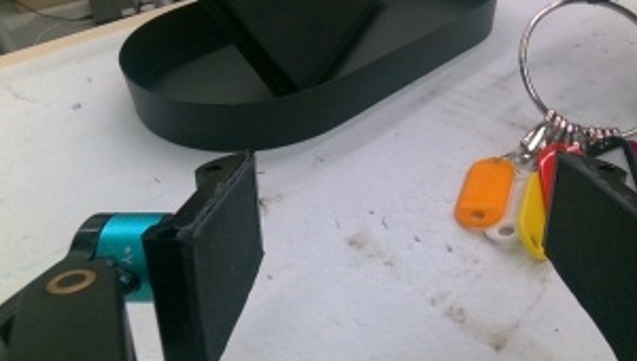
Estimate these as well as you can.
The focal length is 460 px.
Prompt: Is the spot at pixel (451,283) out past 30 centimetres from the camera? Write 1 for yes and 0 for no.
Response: 0

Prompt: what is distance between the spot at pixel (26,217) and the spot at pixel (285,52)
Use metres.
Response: It's about 0.156 metres.

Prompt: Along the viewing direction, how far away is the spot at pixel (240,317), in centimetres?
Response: Its depth is about 17.6 centimetres.

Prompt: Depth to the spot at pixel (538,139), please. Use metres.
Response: It's 0.229 metres away.

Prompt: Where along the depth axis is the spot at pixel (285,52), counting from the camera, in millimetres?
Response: Approximately 273 millimetres.

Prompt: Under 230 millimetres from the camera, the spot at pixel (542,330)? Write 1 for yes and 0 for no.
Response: 1

